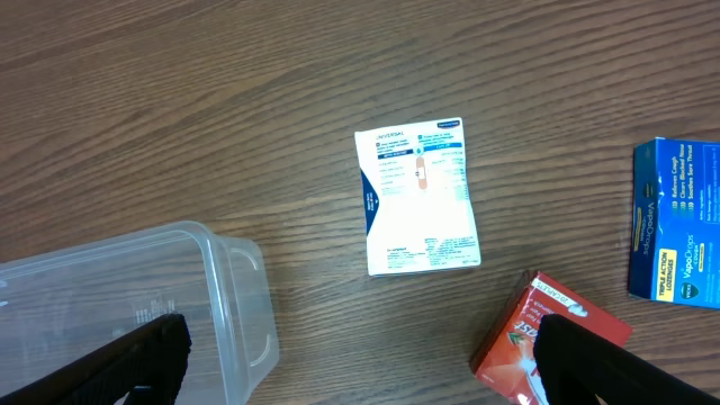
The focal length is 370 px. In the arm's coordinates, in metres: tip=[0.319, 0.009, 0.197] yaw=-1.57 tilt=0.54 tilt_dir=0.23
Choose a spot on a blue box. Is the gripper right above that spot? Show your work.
Blue box: at (676, 230)
Where the gripper would land: (388, 273)
Error right in the image: about 0.193 m
Error up in the image: about 0.032 m
Image right, in the arm's axes = (cos(yaw), sin(yaw)) = (cos(-1.57), sin(-1.57)) = (0.001, -1.000)
Image up, in the arm's axes = (-sin(yaw), cos(yaw)) = (1.000, 0.001)
Move = error right * image right + error up * image up = 0.193 * (0.001, -1.000) + 0.032 * (1.000, 0.001) = (0.032, -0.193) m
Target = tip + move = (0.319, 0.009) + (0.032, -0.193) = (0.351, -0.184) m
Distance to move = sqrt(0.032^2 + (-0.193)^2) = 0.196 m
Lined up (within 0.02 m)? 0.196 >= 0.02, so no
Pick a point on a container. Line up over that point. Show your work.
Container: at (86, 291)
Where the gripper would land: (388, 273)
Error right in the image: about -0.287 m
Error up in the image: about -0.029 m
Image right, in the arm's axes = (cos(yaw), sin(yaw)) = (cos(-1.57), sin(-1.57)) = (0.001, -1.000)
Image up, in the arm's axes = (-sin(yaw), cos(yaw)) = (1.000, 0.001)
Move = error right * image right + error up * image up = -0.287 * (0.001, -1.000) + (-0.029) * (1.000, 0.001) = (-0.029, 0.287) m
Target = tip + move = (0.319, 0.009) + (-0.029, 0.287) = (0.290, 0.296) m
Distance to move = sqrt((-0.029)^2 + 0.287^2) = 0.288 m
Lined up to begin with (within 0.02 m)? 0.288 >= 0.02, so no
